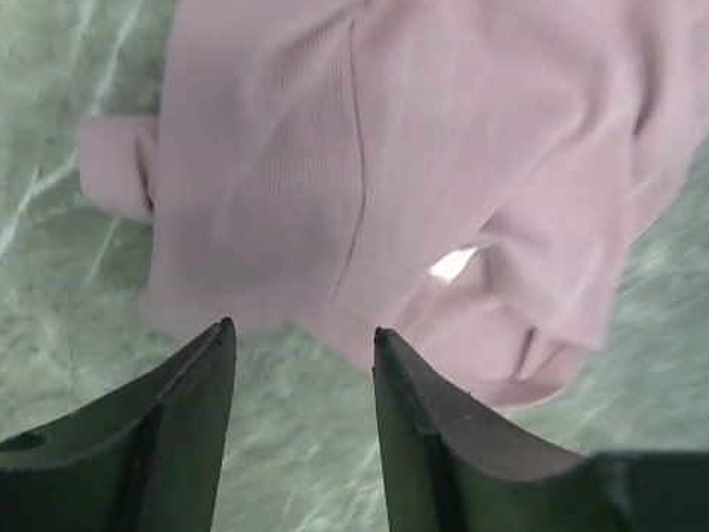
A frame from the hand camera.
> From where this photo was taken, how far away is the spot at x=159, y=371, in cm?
10.6 cm.
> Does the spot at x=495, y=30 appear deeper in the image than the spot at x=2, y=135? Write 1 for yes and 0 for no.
1
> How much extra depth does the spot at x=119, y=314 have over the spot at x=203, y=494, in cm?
10.2 cm.
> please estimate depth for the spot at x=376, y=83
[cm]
22.2 cm.
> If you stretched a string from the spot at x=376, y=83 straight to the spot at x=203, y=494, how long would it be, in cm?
16.3 cm.
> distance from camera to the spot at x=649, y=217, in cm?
32.8 cm.
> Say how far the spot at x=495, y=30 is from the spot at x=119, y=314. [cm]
19.3 cm.
